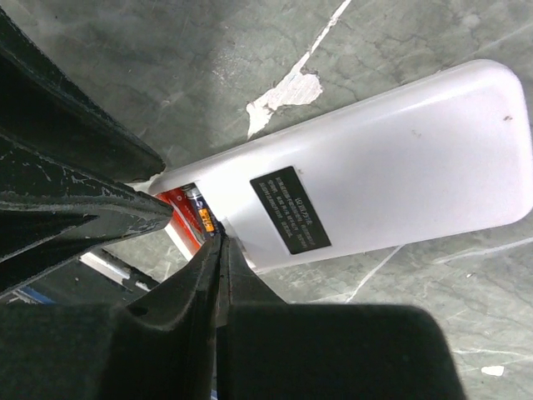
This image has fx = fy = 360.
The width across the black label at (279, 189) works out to 1.6 cm.
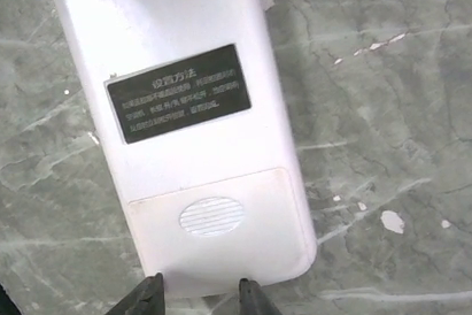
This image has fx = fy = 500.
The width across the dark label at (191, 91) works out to 1.7 cm.
